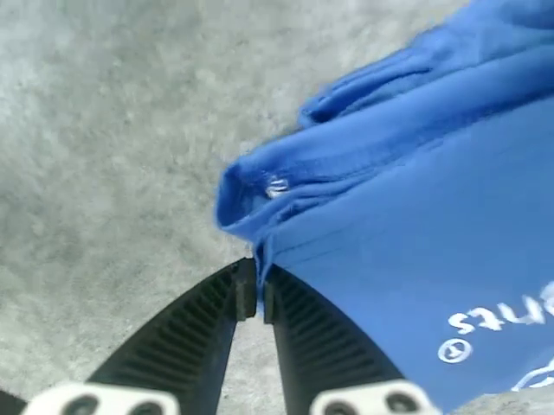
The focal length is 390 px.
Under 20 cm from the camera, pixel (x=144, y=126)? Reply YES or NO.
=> YES
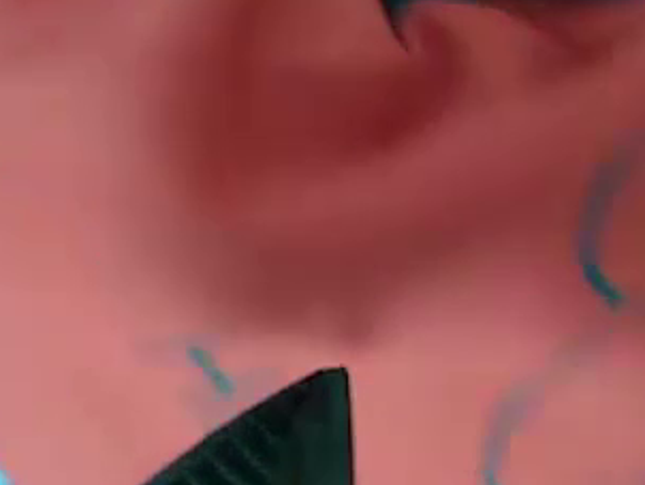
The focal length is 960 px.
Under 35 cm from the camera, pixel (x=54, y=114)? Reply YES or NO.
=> YES
